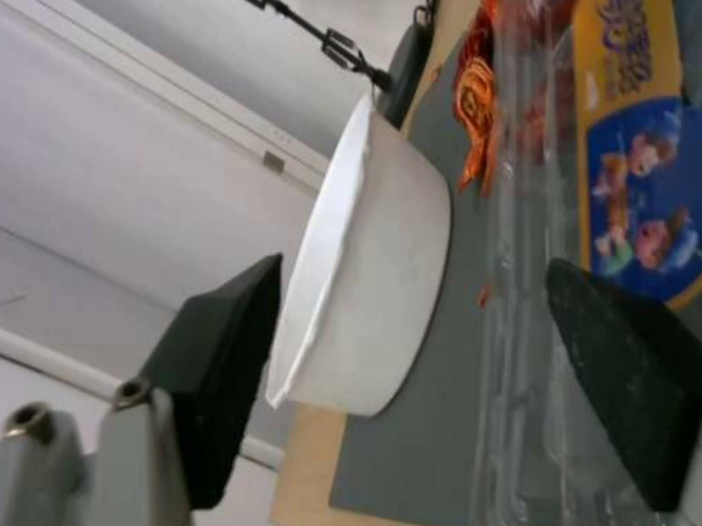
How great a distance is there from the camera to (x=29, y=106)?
93.0 centimetres

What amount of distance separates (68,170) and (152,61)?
270 millimetres

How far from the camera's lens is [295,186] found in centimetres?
97.6

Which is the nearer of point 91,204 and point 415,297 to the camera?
point 415,297

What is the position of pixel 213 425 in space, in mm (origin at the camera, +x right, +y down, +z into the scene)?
(-26, 24, 87)

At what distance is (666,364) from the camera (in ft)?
0.281

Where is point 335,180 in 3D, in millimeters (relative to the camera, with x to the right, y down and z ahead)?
(-17, -70, 503)

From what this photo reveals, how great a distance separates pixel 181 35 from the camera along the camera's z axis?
3.329 ft

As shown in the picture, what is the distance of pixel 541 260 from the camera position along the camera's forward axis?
23.3cm

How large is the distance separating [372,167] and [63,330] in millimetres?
887

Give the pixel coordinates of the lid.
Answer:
(576, 209)

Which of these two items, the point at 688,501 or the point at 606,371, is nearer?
the point at 688,501

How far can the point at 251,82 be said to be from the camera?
1.074m

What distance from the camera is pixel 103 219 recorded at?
3.367ft

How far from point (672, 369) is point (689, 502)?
0.020 metres

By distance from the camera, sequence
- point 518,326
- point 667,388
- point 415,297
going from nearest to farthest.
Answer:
point 667,388 → point 518,326 → point 415,297

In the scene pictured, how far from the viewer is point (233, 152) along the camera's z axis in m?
0.943

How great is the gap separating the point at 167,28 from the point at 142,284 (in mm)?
449
